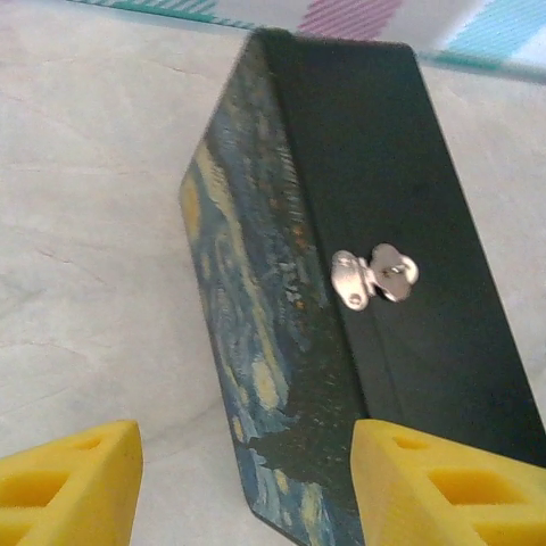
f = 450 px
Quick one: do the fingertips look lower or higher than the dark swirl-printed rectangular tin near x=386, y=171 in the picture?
lower
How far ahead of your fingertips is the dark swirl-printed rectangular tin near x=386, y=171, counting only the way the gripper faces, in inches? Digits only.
5
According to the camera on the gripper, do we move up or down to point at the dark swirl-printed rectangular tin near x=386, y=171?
up
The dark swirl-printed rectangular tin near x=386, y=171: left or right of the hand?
right
